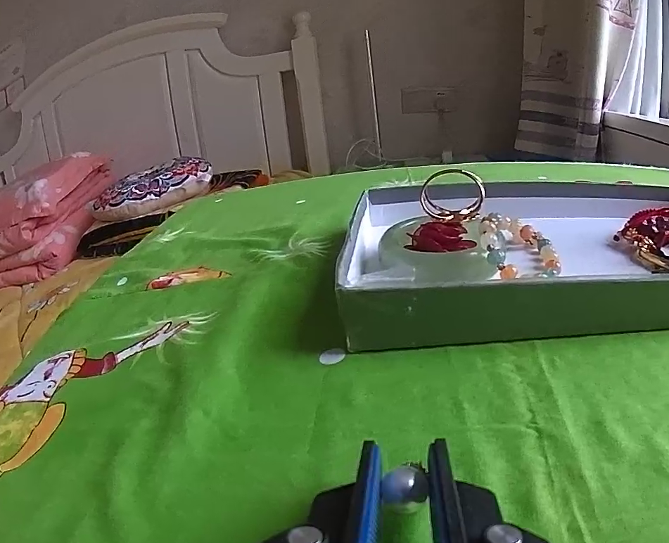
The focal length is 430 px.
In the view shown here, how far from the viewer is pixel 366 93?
4.490 ft

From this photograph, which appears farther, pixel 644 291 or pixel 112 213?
pixel 112 213

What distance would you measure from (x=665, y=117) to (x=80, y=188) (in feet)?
5.759

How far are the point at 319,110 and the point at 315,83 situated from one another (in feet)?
0.317

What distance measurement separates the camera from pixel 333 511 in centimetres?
8.1

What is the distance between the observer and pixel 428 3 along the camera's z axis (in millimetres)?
1223

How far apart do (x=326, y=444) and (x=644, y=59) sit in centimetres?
114.4

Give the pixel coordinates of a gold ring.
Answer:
(453, 195)

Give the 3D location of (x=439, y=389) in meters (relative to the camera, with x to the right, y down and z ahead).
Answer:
(0.042, 0.047, 0.168)

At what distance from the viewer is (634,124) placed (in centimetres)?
73.0

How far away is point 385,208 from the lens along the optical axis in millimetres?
340

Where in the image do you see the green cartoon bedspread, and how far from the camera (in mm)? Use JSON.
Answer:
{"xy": [196, 413], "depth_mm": 177}

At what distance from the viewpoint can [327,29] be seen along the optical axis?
50.91 inches

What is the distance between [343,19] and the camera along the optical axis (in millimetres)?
1274

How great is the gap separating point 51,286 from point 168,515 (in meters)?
1.116

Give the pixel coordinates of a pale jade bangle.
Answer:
(428, 255)

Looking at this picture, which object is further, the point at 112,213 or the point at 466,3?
the point at 466,3

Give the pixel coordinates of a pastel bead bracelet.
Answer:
(523,248)

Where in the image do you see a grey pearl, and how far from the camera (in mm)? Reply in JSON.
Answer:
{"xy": [405, 489], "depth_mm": 104}

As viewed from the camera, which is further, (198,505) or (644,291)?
(644,291)

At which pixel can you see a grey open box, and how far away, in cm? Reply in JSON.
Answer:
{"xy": [576, 322], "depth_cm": 17.7}

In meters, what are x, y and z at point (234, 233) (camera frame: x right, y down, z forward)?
(-0.094, -0.038, 0.400)

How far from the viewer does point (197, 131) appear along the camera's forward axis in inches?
56.96
